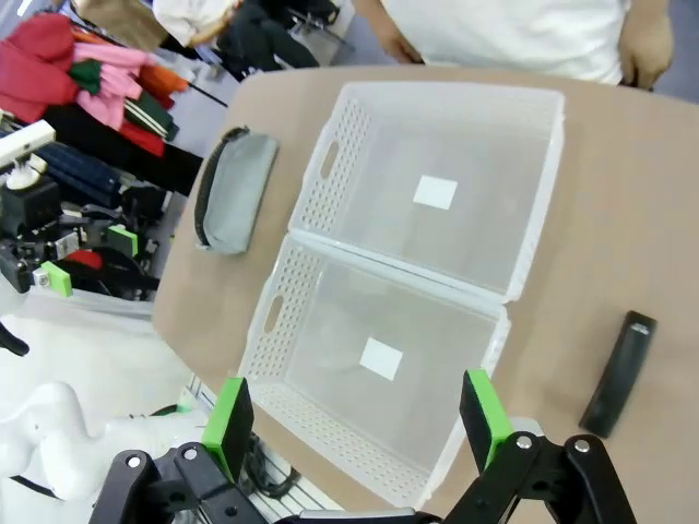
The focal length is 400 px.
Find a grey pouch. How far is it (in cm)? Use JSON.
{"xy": [236, 171], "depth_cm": 64.0}
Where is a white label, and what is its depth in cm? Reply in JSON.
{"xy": [379, 357], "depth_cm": 45.9}
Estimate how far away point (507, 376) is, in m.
0.370
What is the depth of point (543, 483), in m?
0.089
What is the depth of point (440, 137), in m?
0.471
